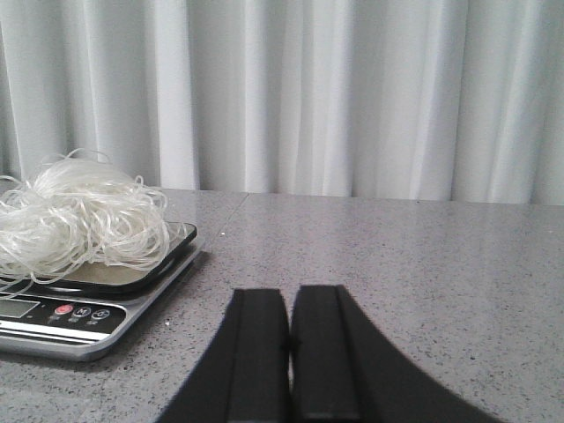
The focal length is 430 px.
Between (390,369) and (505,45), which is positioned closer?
(390,369)

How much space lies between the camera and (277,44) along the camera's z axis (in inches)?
27.02

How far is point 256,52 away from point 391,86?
0.220m

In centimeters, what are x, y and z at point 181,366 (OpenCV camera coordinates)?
(-6.5, 11.0, 29.0)

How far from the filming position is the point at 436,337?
1.083 ft

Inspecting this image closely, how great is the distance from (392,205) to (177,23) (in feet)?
1.424

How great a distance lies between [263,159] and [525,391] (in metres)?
0.523

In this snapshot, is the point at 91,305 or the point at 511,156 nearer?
the point at 91,305

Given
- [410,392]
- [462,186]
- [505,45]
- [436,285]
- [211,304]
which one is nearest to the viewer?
[410,392]

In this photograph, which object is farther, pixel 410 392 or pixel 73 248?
pixel 73 248

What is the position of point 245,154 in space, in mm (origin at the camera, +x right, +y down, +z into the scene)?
(-57, -78, 723)

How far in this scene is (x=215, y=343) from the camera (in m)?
0.083

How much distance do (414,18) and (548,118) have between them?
0.256 m

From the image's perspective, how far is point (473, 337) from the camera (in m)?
0.331

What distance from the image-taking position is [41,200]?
349mm

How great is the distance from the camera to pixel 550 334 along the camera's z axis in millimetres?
335

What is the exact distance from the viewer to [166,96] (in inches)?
28.17

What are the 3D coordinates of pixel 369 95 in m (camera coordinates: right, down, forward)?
(0.144, -0.169, 0.695)

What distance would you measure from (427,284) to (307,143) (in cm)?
36.9

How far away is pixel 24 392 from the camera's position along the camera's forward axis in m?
0.265

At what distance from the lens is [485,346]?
0.319 metres

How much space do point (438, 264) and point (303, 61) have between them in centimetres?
39.5

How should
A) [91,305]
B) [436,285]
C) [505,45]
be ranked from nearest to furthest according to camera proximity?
[91,305]
[436,285]
[505,45]
